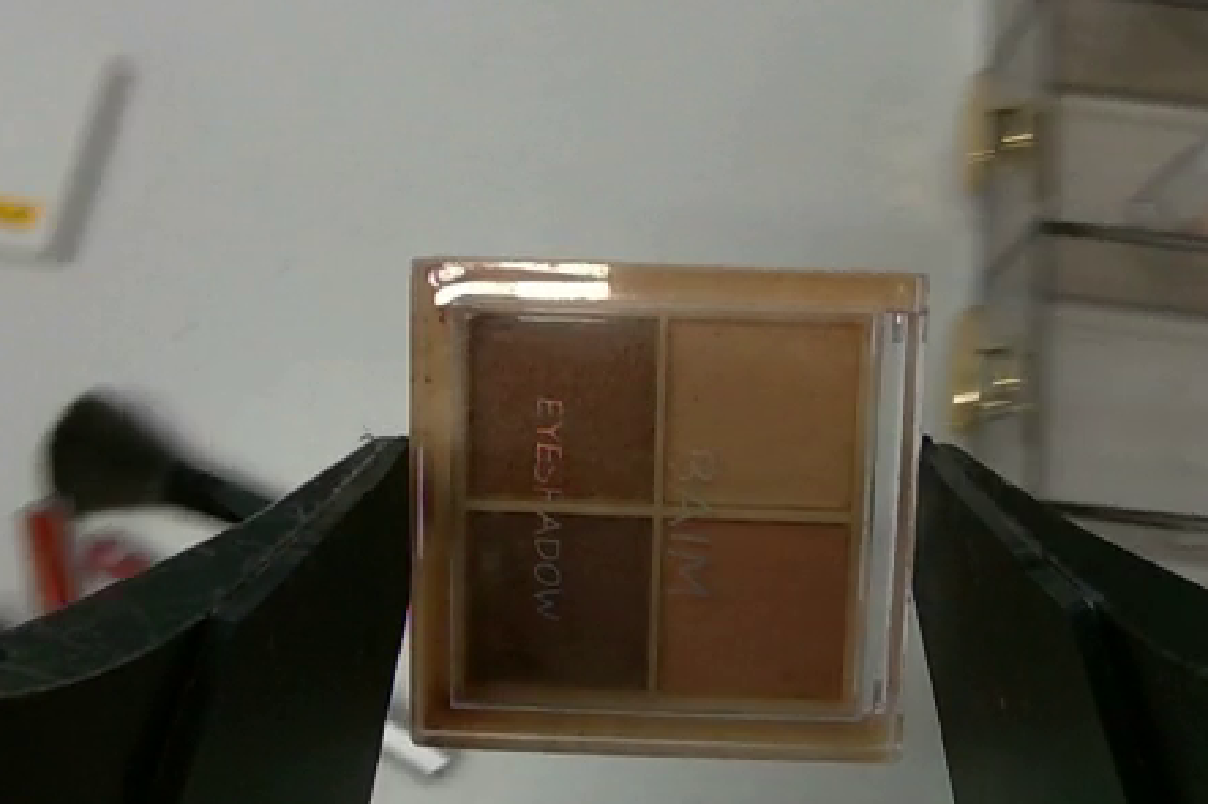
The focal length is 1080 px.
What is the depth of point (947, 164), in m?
0.378
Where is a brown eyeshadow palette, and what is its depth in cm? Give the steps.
Position in the image: (663, 505)
Opposite edges: (652, 753), (669, 266)
Size in pixels = sqrt((669 - 652)^2 + (753 - 266)^2) = 487 px
Physical size: about 6.7 cm
Distance from the camera = focal length * physical size / size in pixels = 1080 * 6.7 / 487 = 14.9 cm
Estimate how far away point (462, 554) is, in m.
0.147
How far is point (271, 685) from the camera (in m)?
0.090
